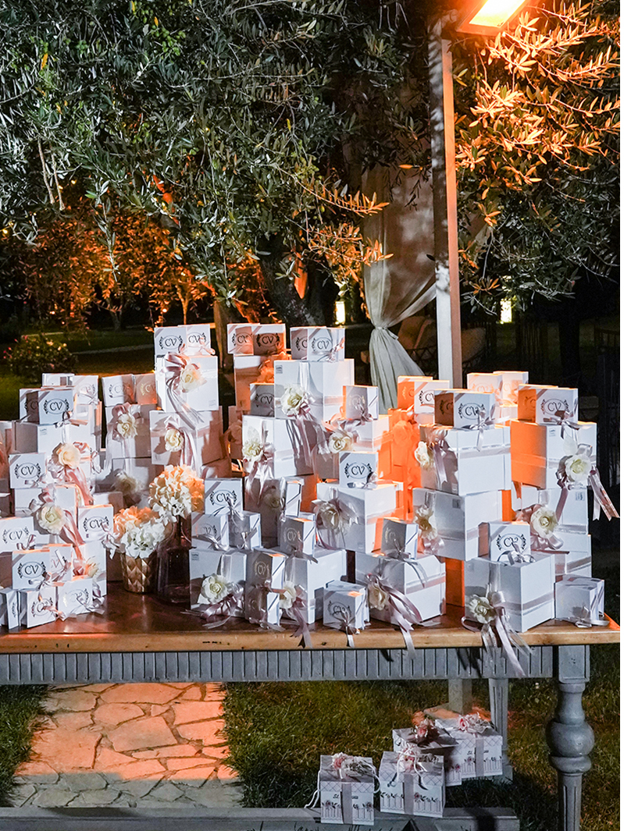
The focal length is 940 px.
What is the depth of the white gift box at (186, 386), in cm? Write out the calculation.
Edges: (155, 383), (218, 383)
True span: about 25.4 cm
Span in pixels = 218 - 155 = 63 px
Distance from the camera = focal length * true span / span in pixels = 940 * 25.4 / 63 = 379.0 cm
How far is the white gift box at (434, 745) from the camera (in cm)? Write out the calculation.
Edges: (392, 732), (462, 778)
True span: about 35.6 cm
Span in pixels = sqrt((462 - 392)^2 + (778 - 732)^2) = 84 px
Distance from the camera = focal length * true span / span in pixels = 940 * 35.6 / 84 = 398.4 cm
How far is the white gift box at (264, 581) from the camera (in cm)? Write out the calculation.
Edges: (270, 550), (263, 628)
True span: about 28.0 cm
Span in pixels = sqrt((270 - 263)^2 + (628 - 550)^2) = 78 px
Distance from the camera = focal length * true span / span in pixels = 940 * 28.0 / 78 = 337.4 cm
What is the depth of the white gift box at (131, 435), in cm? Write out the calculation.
Edges: (128, 403), (127, 458)
True span: about 23.4 cm
Span in pixels = sqrt((128 - 127)^2 + (458 - 403)^2) = 55 px
Distance from the camera = focal length * true span / span in pixels = 940 * 23.4 / 55 = 399.9 cm
